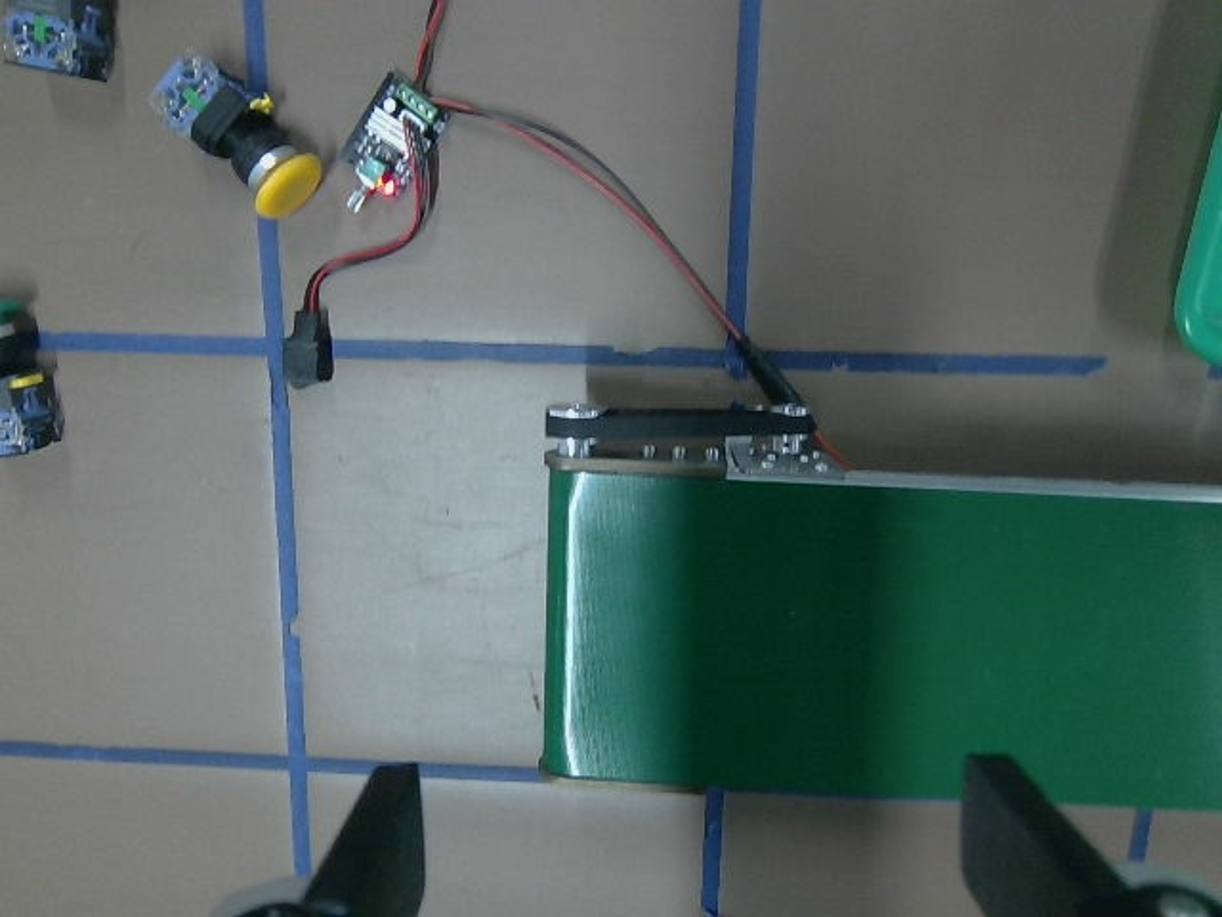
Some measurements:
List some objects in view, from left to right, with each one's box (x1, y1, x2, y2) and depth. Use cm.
- small circuit board: [149, 52, 254, 138]; 41.3 cm
- yellow push button: [256, 153, 323, 220]; 42.1 cm
- black cable connector: [283, 308, 334, 388]; 44.7 cm
- small circuit board: [340, 71, 447, 214]; 43.2 cm
- green conveyor belt: [542, 470, 1222, 808]; 40.3 cm
- black cable connector: [737, 334, 804, 405]; 44.6 cm

